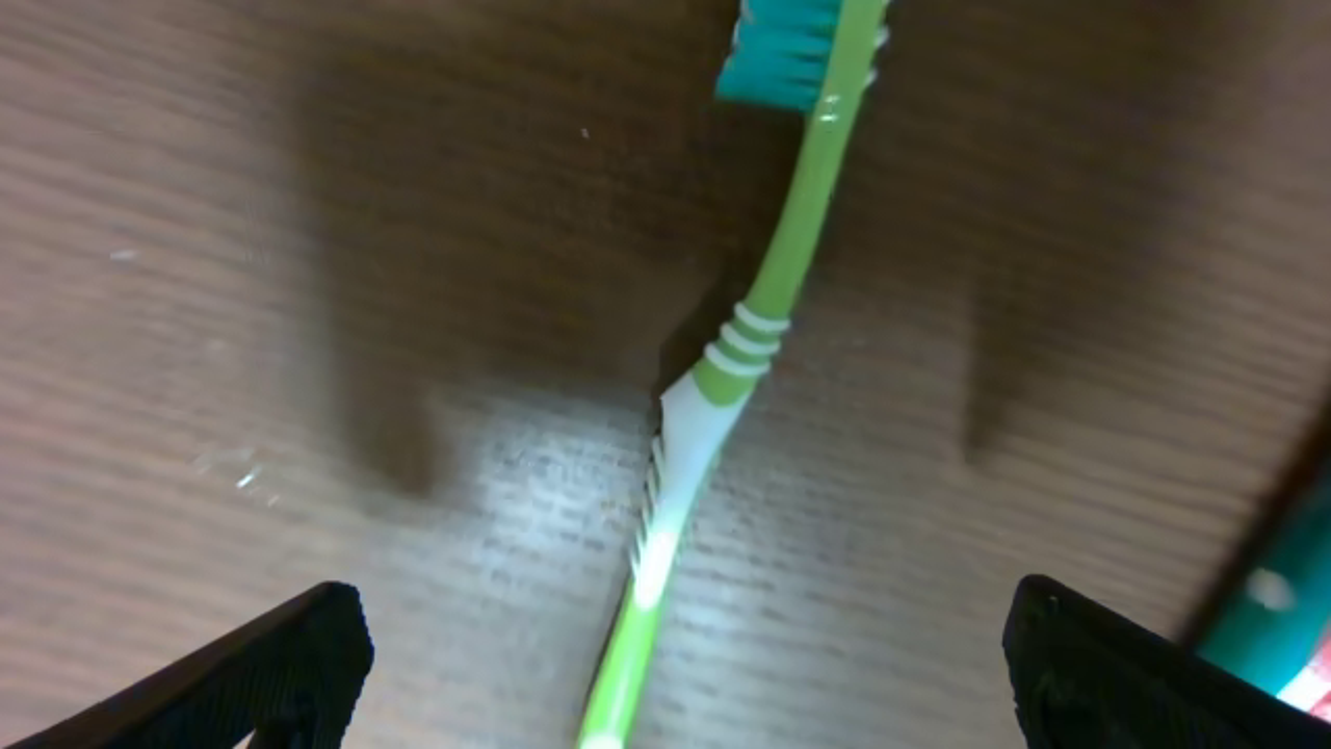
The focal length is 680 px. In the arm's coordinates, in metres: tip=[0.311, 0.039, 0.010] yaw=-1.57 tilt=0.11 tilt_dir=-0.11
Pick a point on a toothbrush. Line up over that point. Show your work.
Toothbrush: pixel (805, 40)
Spot straight below the gripper: (665, 550)
Gap right in the image ≈ 0.017 m
Gap up in the image ≈ 0.075 m
Image right, in the arm's axes = (cos(yaw), sin(yaw)) = (cos(-1.57), sin(-1.57)) = (0.001, -1.000)
Image up, in the arm's axes = (-sin(yaw), cos(yaw)) = (1.000, 0.001)
Move = gap right * image right + gap up * image up = 0.017 * (0.001, -1.000) + 0.075 * (1.000, 0.001) = (0.075, -0.017) m
New position = tip + move = (0.311, 0.039) + (0.075, -0.017) = (0.386, 0.022) m
Distance to move = sqrt(0.075^2 + (-0.017)^2) = 0.077 m
Lined up already (within 0.02 m)? 0.077 >= 0.02, so no
